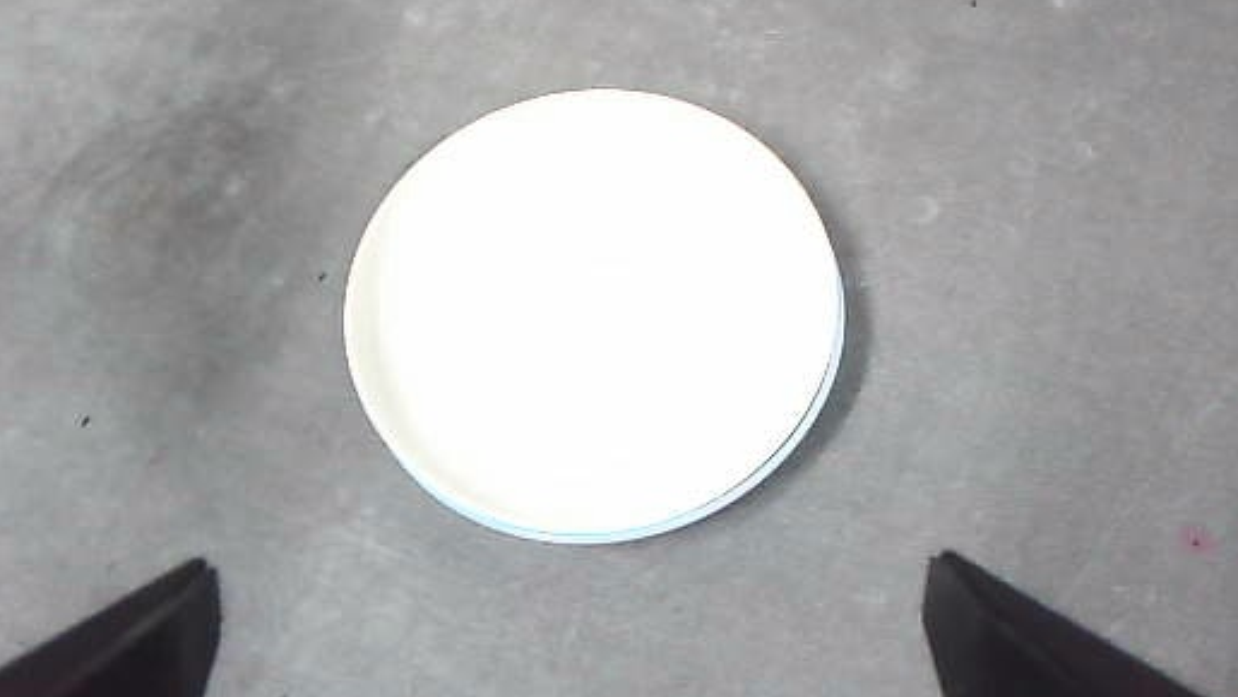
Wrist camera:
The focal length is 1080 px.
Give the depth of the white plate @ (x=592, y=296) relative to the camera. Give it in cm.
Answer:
47.2 cm.
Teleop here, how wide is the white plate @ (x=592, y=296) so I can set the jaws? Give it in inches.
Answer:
7.9 in.
